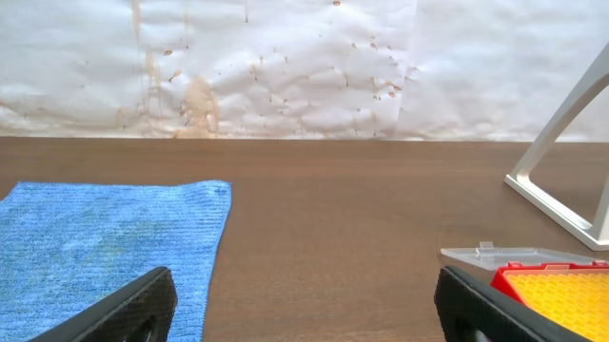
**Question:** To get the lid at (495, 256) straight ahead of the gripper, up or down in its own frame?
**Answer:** down

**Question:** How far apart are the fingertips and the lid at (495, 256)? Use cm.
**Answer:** 35.1 centimeters

